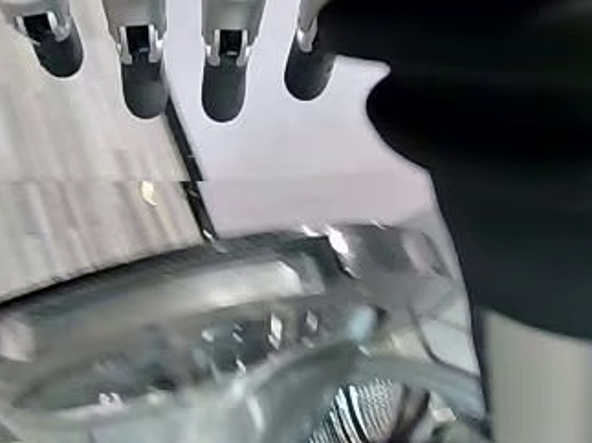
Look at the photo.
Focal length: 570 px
more distant of point (517, 253) / point (308, 75): point (308, 75)
estimated depth of point (140, 74) (millimeters): 173
point (0, 198) z-depth (millimeters): 760
point (536, 442) camera range (millimeters): 99
